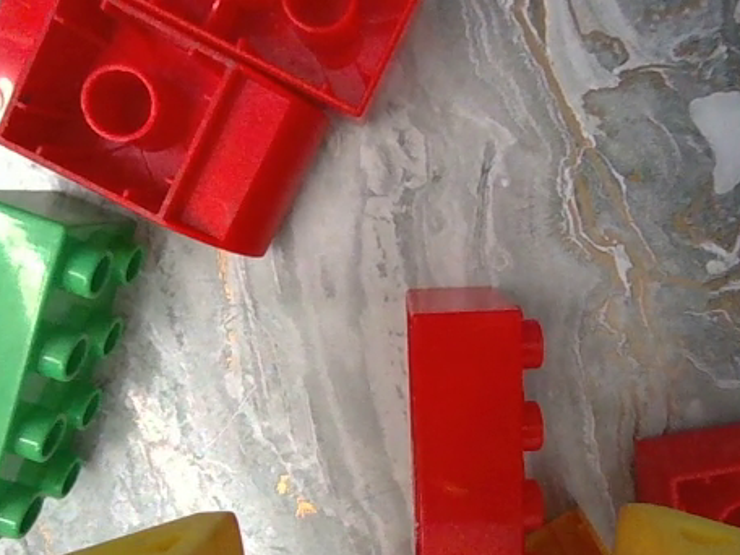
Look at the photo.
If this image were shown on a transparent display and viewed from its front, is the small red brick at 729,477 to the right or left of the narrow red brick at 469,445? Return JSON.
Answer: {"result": "right"}
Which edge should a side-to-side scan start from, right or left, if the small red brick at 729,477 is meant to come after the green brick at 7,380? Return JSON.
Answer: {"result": "left"}
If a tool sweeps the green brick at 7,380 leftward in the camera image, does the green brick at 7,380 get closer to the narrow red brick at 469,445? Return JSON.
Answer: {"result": "no"}
